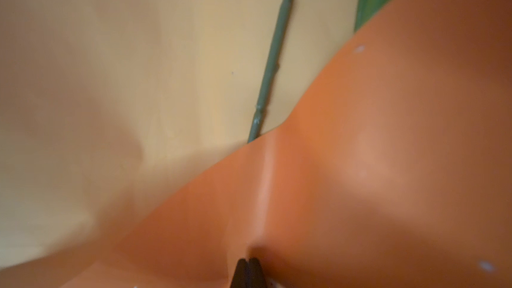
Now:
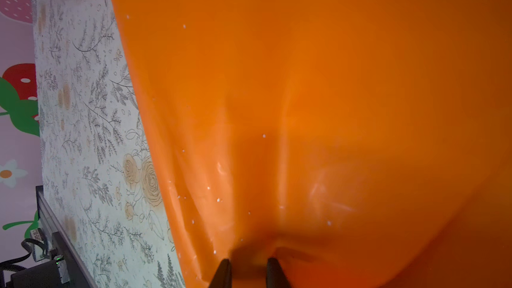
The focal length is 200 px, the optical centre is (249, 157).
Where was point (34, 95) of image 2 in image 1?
out of view
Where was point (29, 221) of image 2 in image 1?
out of view
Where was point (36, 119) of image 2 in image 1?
out of view
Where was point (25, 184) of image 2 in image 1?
out of view
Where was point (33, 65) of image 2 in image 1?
out of view
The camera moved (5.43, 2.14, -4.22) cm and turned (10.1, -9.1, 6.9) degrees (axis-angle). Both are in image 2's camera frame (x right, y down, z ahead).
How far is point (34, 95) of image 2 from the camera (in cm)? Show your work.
Same point in image 1: out of view, so can't triangulate
Estimated depth: about 48.9 cm
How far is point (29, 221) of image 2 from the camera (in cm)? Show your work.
Same point in image 1: out of view, so can't triangulate
Estimated depth: about 52.7 cm
